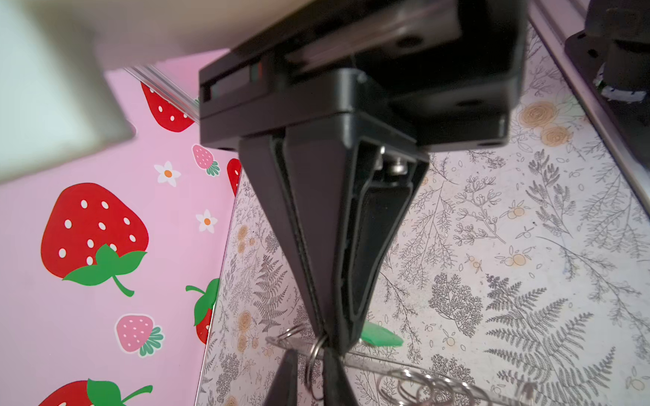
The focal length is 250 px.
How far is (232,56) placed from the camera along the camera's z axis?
0.082 metres

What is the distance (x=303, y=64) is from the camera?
0.238 feet

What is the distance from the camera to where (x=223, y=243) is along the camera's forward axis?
69.4 cm

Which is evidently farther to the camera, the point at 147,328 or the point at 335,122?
the point at 147,328

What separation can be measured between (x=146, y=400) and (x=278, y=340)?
0.299m

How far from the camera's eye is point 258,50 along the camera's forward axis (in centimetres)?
7.5

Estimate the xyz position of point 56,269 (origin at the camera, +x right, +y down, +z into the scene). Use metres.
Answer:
(-0.472, 0.109, 0.404)

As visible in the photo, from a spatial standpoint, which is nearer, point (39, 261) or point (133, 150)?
point (39, 261)

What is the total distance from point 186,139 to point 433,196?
0.648 m

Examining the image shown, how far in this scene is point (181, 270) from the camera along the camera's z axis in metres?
0.576

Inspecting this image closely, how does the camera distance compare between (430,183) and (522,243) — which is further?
(430,183)

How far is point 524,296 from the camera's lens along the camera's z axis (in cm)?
28.8

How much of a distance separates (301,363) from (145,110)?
661mm

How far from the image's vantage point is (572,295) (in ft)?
0.881

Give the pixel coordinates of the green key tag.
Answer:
(380,337)

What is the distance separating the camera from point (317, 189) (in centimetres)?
6.9

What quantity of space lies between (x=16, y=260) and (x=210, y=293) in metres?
0.348

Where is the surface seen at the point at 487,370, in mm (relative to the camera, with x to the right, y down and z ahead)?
(179, 175, 277)
